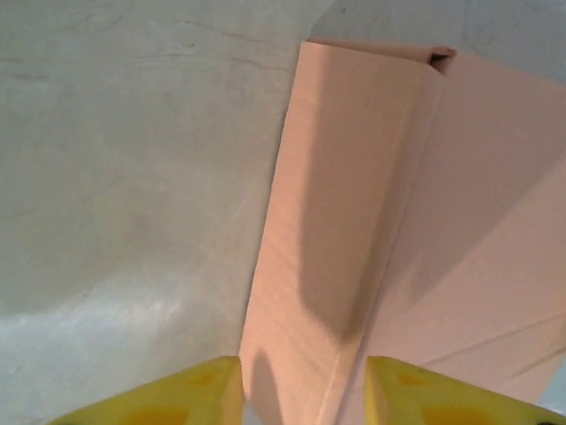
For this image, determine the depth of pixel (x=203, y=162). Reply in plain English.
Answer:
Estimated at 10.4 cm.
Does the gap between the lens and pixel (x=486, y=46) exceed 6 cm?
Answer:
yes
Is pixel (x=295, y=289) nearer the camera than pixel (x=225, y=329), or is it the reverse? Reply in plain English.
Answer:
Pixel (x=295, y=289).
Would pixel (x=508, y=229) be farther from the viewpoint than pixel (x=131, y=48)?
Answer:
yes
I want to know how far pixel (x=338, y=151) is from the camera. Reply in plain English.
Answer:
Maybe 9.0 cm.
